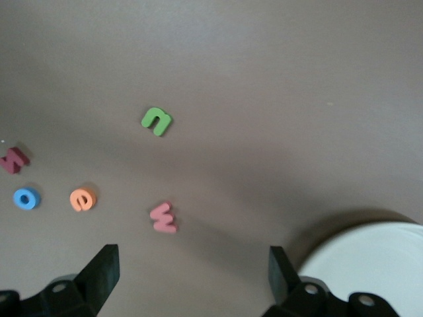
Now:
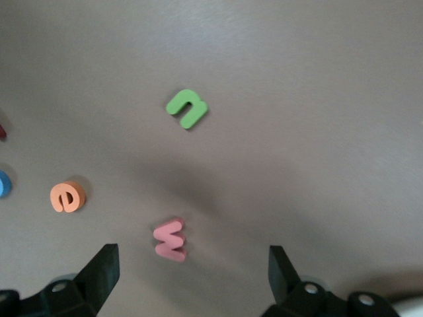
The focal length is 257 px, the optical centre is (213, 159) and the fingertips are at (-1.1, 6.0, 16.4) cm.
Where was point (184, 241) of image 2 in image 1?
[173, 217]
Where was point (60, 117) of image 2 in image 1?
[66, 141]
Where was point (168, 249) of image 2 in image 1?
[163, 225]
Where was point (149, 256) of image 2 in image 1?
[149, 232]
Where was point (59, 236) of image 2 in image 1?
[83, 229]
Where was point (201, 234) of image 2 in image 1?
[187, 211]
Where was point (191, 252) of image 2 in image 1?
[181, 225]
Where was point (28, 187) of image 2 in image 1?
[53, 197]
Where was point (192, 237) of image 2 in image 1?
[180, 214]
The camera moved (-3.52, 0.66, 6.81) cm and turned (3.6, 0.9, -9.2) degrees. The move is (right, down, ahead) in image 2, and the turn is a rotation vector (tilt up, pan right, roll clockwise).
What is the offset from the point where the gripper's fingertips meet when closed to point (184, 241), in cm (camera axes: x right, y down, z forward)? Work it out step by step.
Match in image 1: (173, 217)
Lens distortion: small
Corrected for the turn = (173, 217) rotated by (-3.6, -0.9, 9.2) degrees = (158, 227)
Shift in x = 158 - 184 = -26 px
Pixels from centre = 158 - 213 = -55 px
Depth = (focal length * move right - pixels from centre * move ahead) / shift = (257 * (-3.52) - (-55) * 6.81) / (-26) = (-904.64 - (-374.55)) / (-26) = -530.09 / (-26) = 20.4 cm
Right of the camera = (x - centre x) * depth / focal length = (184 - 213) * 20.4 / 257 = -2.3 cm
Down from the camera = (y - centre y) * depth / focal length = (241 - 159) * 20.4 / 257 = 6.5 cm
From the fingertips = (right, down, depth) - fingertips = (-2.3, 6.5, 20.4) - (-1.1, 6.0, 16.4) = (-1.2, 0.5, 4.0) cm
Is that point where the fingertips would close? no
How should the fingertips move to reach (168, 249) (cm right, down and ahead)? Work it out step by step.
Match in image 1: (163, 225)
Lens distortion: small
Corrected for the turn = (163, 225) rotated by (-3.6, -0.9, 9.2) degrees = (146, 233)
Shift in x = 146 - 168 = -22 px
Pixels from centre = 146 - 213 = -67 px
Depth = (focal length * move right - pixels from centre * move ahead) / shift = (257 * (-3.52) - (-67) * 6.81) / (-22) = (-904.64 - (-456.27)) / (-22) = -448.37 / (-22) = 20.4 cm
Right of the camera = (x - centre x) * depth / focal length = (168 - 213) * 20.4 / 257 = -3.6 cm
Down from the camera = (y - centre y) * depth / focal length = (249 - 159) * 20.4 / 257 = 7.1 cm
From the fingertips = (right, down, depth) - fingertips = (-3.6, 7.1, 20.4) - (-1.1, 6.0, 16.4) = (-2.5, 1.1, 4.0) cm
Is that point where the fingertips would close? no
